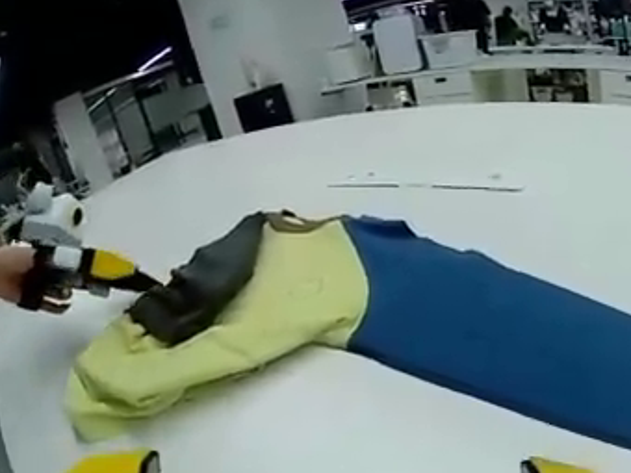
Tell me which of pixel <212, 160> and the large white pillar @ <257, 17> is more distant from the lens. Format: JSON
Answer: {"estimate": "large white pillar @ <257, 17>"}
Could you figure out which of pixel <611, 186> and pixel <353, 145> is farther away? Format: JSON
Answer: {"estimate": "pixel <353, 145>"}
Depth-wise, which is further back, pixel <559, 442> or pixel <60, 204>? Format: JSON
Answer: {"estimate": "pixel <60, 204>"}
How far away does pixel <617, 180> sit from the point where this was shot? In cm, please. Format: JSON
Answer: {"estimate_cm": 38.5}
how far away is pixel <453, 15> from the camera in this shot
In cm, please. Format: JSON
Answer: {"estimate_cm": 337.5}
Quick check: how far is the large white pillar @ <257, 17> from pixel <617, 180>? In cm, please. Format: JSON
Answer: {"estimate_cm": 288.3}
